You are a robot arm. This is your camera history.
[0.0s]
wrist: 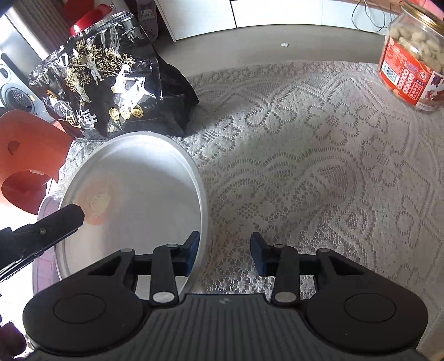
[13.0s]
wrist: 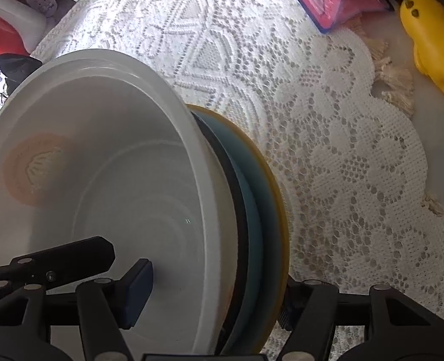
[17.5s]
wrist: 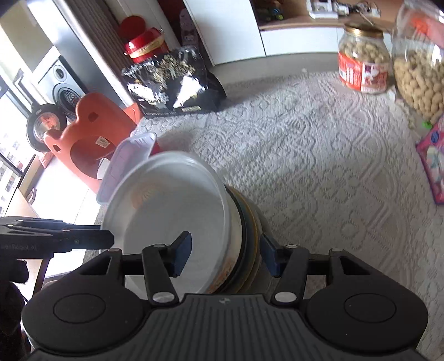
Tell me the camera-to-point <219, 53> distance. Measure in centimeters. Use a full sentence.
The range from the camera to point <219, 53> is 141.0 cm.

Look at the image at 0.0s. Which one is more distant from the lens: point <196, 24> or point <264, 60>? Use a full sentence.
Given point <196, 24> and point <264, 60>, the farther one from the lens is point <196, 24>.

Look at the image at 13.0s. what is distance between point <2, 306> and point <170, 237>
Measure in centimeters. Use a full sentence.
Going straight from point <2, 306> to point <170, 237> covers 8.1 cm.

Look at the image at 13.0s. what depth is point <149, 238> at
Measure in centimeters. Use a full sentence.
The estimated depth of point <149, 238> from the camera is 14.3 cm.

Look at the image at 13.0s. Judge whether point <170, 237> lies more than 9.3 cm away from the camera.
Yes.

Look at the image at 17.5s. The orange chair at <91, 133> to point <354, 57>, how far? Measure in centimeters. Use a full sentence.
The estimated distance from point <354, 57> to the orange chair at <91, 133> is 73.4 cm.

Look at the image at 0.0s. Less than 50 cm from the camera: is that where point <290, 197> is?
Yes.

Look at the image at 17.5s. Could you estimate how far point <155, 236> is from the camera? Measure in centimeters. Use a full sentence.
Measured from the camera, point <155, 236> is 16.9 cm away.

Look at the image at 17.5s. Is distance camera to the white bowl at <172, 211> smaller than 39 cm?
Yes.

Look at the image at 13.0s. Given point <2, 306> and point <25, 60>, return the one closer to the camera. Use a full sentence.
For point <2, 306> versus point <25, 60>, closer to the camera is point <2, 306>.

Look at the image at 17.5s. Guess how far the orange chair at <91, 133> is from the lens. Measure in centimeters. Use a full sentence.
Along the camera's viewing axis, the orange chair at <91, 133> is 54.7 cm out.

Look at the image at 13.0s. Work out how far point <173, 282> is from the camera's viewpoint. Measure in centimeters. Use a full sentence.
The camera is separated from point <173, 282> by 13.1 cm.

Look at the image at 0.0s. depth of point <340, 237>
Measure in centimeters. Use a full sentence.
Measured from the camera, point <340, 237> is 16.0 cm away.

